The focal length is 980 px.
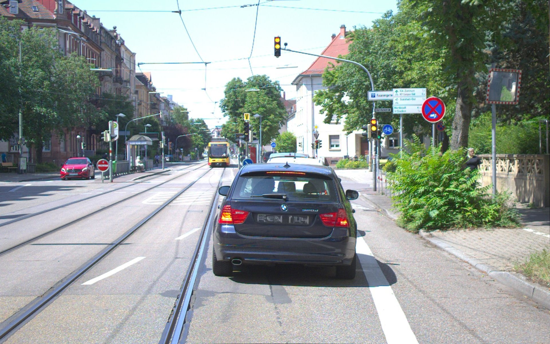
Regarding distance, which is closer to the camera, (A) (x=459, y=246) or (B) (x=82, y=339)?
(B) (x=82, y=339)

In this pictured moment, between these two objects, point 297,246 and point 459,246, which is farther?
point 459,246

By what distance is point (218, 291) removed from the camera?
1095cm

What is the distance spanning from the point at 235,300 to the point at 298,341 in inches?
87.9

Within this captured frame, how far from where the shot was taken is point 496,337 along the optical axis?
872 cm

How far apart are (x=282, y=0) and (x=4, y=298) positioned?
35.6m

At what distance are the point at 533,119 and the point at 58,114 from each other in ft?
182

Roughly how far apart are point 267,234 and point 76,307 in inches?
96.8

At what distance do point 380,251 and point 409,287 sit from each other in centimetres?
454

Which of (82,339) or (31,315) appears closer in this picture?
(82,339)

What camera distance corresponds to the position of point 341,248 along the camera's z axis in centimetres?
1123

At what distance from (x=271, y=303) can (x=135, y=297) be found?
1.54 m

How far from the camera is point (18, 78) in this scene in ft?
226

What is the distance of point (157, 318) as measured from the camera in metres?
9.29

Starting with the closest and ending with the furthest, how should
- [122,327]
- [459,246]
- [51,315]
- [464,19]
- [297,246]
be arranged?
[122,327]
[51,315]
[297,246]
[459,246]
[464,19]

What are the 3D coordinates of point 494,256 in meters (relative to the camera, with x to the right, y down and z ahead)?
(3.55, 1.40, 15.76)

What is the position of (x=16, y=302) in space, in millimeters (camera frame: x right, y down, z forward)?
(-2693, 1395, 10310)

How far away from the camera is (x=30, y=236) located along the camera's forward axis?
60.7ft

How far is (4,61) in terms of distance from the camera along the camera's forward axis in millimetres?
64891

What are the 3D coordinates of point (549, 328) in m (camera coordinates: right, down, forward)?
(2.64, 1.52, 9.38)

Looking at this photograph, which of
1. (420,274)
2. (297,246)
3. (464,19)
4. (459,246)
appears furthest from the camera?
(464,19)

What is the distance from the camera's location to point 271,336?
8337 mm

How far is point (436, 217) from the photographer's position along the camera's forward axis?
20.3 m
